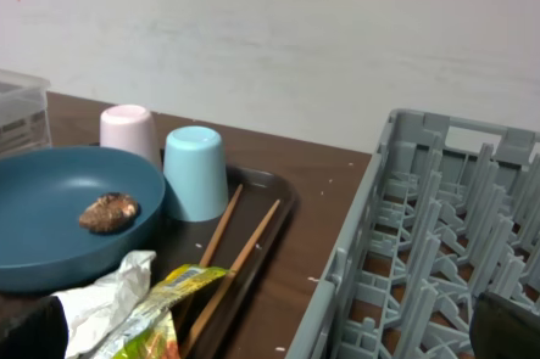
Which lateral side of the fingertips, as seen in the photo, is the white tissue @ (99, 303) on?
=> left
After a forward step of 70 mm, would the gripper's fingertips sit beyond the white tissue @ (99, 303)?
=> nope
